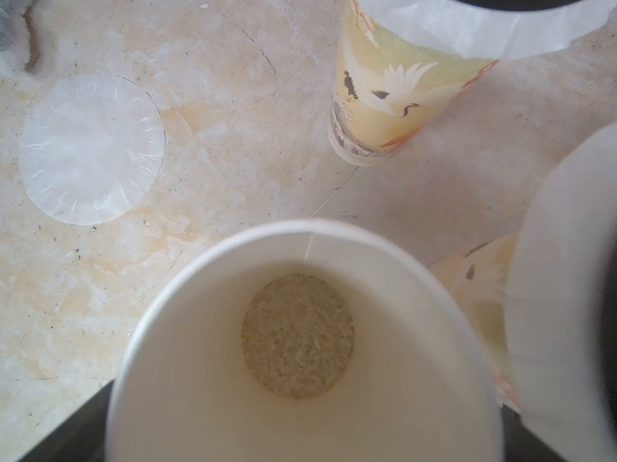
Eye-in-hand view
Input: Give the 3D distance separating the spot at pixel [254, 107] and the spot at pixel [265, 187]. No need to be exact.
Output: approximately 64 mm
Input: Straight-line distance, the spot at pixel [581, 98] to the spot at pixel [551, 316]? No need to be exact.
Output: approximately 296 mm
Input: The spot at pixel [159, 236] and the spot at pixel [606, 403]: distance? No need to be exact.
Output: approximately 246 mm
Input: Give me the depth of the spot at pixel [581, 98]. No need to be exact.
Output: approximately 282 mm
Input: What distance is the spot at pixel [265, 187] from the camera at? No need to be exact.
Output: approximately 250 mm
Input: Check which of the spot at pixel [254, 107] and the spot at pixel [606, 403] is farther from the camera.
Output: the spot at pixel [254, 107]
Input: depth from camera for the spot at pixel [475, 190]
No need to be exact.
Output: approximately 264 mm
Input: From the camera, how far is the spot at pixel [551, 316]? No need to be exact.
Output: approximately 76 mm
